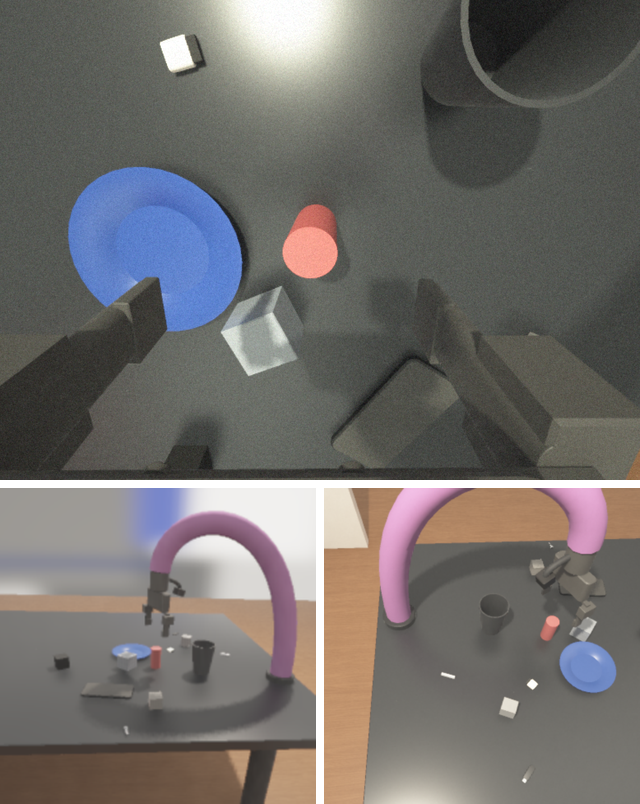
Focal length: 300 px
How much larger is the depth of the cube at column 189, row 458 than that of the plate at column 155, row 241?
Roughly 6.7 cm.

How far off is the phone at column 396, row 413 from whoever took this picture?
Roughly 30.7 cm.

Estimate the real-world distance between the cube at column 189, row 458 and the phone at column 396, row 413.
Roughly 23.3 cm.

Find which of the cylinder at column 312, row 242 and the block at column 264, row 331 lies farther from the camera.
The block.

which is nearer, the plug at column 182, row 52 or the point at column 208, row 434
The plug at column 182, row 52.

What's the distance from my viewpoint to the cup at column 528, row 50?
Roughly 18.2 cm.

